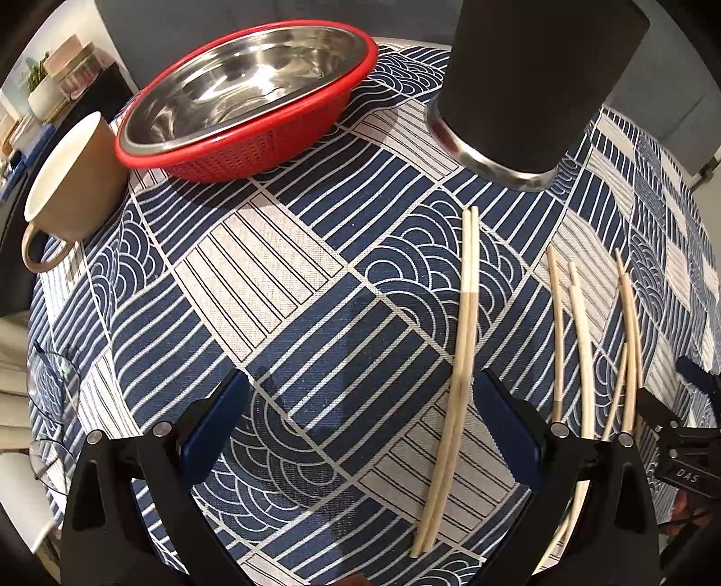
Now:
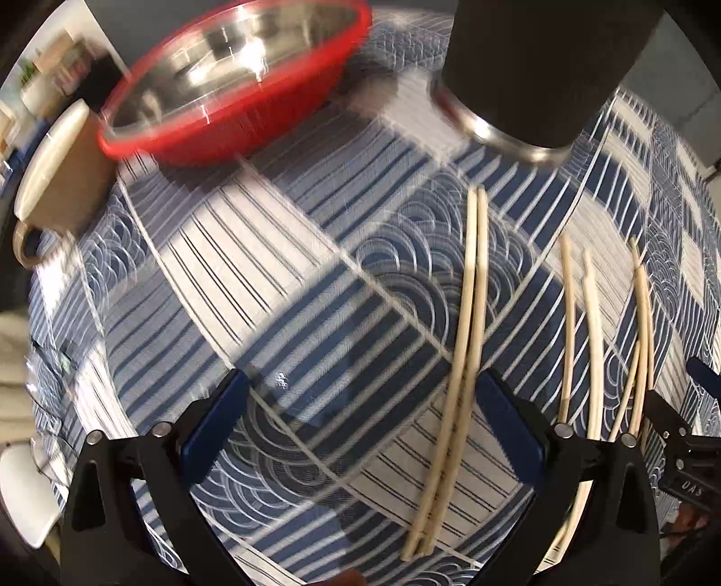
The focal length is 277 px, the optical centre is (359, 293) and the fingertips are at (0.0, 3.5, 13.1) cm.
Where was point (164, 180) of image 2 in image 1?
[175, 192]
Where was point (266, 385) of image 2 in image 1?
[278, 387]
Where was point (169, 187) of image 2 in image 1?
[180, 199]
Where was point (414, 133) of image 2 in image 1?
[412, 159]
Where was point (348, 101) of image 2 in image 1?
[352, 127]
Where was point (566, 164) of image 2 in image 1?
[552, 183]
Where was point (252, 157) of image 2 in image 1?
[262, 176]
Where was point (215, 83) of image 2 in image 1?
[227, 104]
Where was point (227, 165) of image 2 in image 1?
[237, 181]
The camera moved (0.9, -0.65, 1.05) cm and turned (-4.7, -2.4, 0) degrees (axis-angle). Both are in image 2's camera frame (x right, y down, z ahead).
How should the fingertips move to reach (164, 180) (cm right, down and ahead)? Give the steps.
In image 1: (175, 192)
Lens distortion: too large to triangulate
Depth ≈ 13.7 cm
Right of the camera ≈ -12.8 cm
Down from the camera ≈ -7.4 cm
From the fingertips = (right, down, depth) − fingertips = (-12.8, -7.4, 13.7) − (0.0, 3.5, 13.1) = (-12.8, -10.9, 0.6) cm
If I closed now, would that point be between the fingertips? no
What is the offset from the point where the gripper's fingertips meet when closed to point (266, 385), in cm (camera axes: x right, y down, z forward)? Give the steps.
In image 1: (278, 387)
Lens distortion: too large to triangulate
Depth ≈ 11.2 cm
Right of the camera ≈ -4.1 cm
Down from the camera ≈ 4.0 cm
From the fingertips = (right, down, depth) − fingertips = (-4.1, 4.0, 11.2) − (0.0, 3.5, 13.1) = (-4.1, 0.5, -1.9) cm
If I closed now, would that point be between the fingertips? maybe
